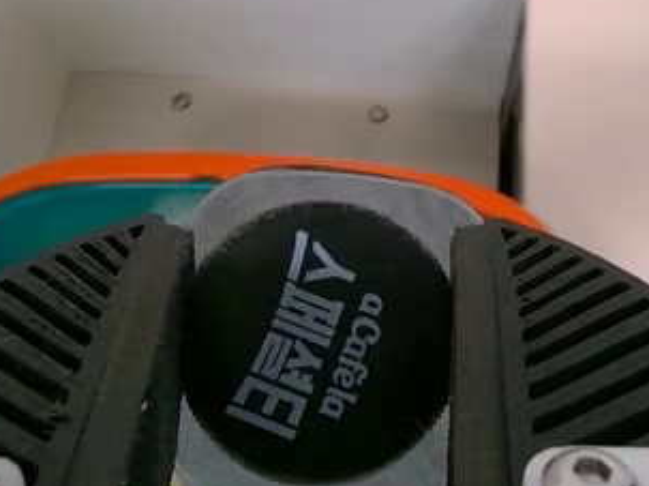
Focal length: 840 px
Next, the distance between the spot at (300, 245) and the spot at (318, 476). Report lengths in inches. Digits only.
1.2

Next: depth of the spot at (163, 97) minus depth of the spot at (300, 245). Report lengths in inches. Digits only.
18.7

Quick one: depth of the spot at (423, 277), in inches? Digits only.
4.5

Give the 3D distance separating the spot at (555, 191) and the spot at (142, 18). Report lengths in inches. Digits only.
11.2

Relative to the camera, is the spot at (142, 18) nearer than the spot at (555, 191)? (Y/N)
N.

